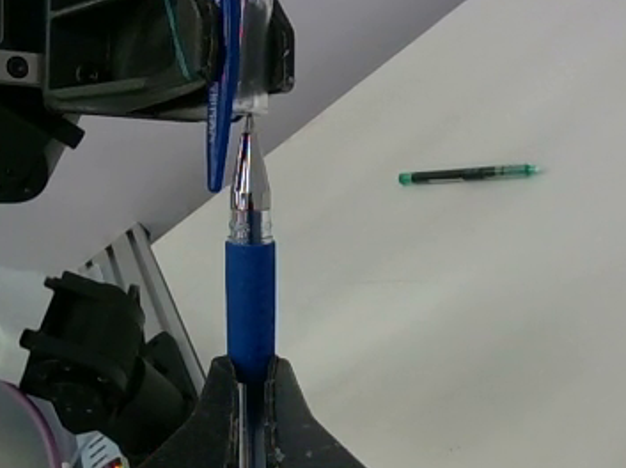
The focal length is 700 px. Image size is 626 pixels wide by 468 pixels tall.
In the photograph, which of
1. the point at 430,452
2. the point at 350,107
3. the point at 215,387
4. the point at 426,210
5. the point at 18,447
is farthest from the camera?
the point at 350,107

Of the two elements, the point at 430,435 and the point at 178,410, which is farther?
the point at 178,410

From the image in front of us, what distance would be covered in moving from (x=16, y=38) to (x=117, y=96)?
5.2 centimetres

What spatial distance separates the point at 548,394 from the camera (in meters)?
0.406

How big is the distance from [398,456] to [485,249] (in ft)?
0.545

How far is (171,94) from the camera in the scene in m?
0.155

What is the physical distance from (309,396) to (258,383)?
0.372 metres

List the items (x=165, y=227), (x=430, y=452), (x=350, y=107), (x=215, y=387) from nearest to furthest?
(x=215, y=387) → (x=430, y=452) → (x=350, y=107) → (x=165, y=227)

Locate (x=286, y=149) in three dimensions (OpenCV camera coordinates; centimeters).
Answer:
(-2.9, -8.7, 73.3)

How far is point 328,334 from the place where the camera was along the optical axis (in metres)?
0.523

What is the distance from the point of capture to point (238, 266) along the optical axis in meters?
0.140

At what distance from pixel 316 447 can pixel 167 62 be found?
0.302ft

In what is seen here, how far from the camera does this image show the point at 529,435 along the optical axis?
15.53 inches

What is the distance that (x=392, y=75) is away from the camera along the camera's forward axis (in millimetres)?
727

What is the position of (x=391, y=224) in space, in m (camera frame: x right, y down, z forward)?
(0.063, -0.007, 0.573)

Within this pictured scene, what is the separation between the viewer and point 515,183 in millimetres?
538

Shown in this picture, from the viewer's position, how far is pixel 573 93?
575 mm

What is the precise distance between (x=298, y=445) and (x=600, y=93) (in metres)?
0.534

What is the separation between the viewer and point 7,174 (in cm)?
30.9

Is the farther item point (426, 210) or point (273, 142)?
point (273, 142)

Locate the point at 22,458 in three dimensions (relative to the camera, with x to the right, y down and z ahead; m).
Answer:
(-0.265, 0.204, 0.604)

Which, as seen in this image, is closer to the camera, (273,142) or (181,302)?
(181,302)

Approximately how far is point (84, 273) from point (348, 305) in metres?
0.369
